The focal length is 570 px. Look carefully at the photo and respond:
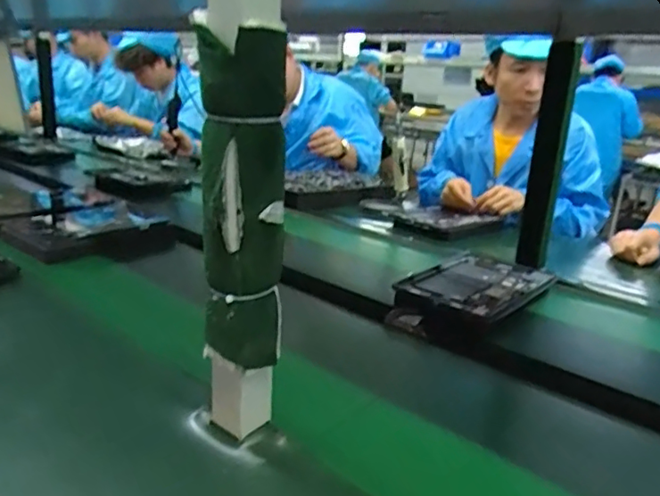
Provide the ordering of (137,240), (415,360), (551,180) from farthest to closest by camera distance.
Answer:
(137,240) > (551,180) > (415,360)

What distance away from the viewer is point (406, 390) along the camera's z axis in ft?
2.57

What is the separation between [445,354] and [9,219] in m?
0.86

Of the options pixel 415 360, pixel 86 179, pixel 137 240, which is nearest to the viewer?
pixel 415 360

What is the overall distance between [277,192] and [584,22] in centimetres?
68.4

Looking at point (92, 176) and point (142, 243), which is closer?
point (142, 243)

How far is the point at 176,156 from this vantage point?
6.345 feet

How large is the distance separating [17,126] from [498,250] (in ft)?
4.75

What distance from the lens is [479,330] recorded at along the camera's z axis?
30.92 inches

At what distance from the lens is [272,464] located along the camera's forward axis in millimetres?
495

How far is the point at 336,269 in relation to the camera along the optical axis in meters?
1.33

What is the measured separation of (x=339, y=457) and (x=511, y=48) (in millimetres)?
1113

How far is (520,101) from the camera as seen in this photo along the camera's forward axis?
4.484 feet

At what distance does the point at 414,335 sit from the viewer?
80.8 cm

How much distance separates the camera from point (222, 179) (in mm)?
447

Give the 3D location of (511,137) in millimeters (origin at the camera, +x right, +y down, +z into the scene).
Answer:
(453, -275, 1424)

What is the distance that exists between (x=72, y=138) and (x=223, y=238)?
6.576ft

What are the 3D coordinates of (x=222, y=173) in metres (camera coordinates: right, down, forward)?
(-0.083, -0.058, 0.442)

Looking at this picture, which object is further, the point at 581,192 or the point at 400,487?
the point at 581,192

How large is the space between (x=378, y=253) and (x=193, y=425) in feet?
2.74

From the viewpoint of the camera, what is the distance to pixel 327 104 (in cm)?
194.1

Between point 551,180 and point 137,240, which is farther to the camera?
point 137,240

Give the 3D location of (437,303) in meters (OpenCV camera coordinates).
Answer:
(0.156, 0.081, 0.826)
